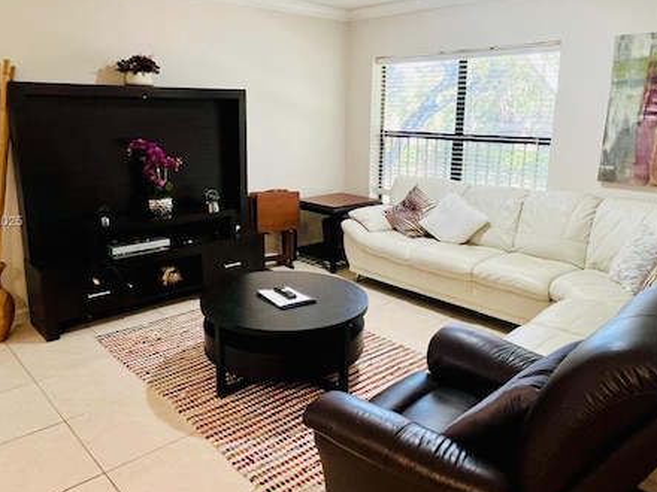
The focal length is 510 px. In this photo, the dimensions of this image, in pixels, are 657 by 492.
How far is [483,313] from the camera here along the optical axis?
3699 millimetres

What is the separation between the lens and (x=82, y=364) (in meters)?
3.06

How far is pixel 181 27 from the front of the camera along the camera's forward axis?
4040 millimetres

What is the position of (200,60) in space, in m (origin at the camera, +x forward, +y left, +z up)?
(4.22, 1.10, 1.60)

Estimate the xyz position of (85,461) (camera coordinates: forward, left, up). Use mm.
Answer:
(2241, 1074, -950)

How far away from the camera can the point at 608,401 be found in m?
1.10

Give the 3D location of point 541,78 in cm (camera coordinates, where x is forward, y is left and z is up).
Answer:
(408, -171, 136)

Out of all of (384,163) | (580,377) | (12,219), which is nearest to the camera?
(580,377)

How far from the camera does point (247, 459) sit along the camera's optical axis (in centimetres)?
228

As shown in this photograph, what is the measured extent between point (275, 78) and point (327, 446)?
392cm

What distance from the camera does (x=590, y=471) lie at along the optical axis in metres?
1.19

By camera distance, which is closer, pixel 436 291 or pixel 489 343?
pixel 489 343

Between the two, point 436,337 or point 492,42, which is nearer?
point 436,337

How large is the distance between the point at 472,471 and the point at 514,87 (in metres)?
3.69

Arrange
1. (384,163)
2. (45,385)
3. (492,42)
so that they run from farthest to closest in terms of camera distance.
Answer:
(384,163) > (492,42) > (45,385)

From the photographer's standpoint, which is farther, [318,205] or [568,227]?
[318,205]

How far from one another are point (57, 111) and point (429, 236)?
3.00 meters

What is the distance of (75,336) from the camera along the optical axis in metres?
3.44

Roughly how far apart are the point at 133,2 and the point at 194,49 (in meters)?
0.60

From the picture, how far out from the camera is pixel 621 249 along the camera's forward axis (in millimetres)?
3339

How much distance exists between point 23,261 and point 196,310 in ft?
4.19

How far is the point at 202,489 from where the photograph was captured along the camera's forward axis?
6.92 ft

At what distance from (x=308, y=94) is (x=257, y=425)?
357 centimetres
